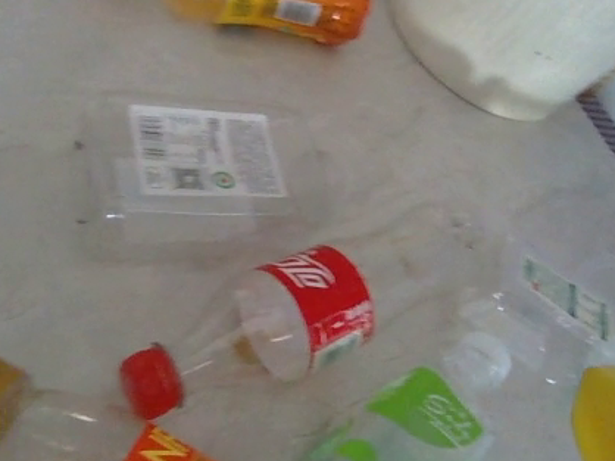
**Question:** The white label near [193, 150], length end to end? Roughly is fine.
**Answer:** Maybe 82 mm.

**Question:** How far away from the viewer does the white label near [193, 150] sit? Roughly is fine.
**Answer:** 325 mm, roughly.

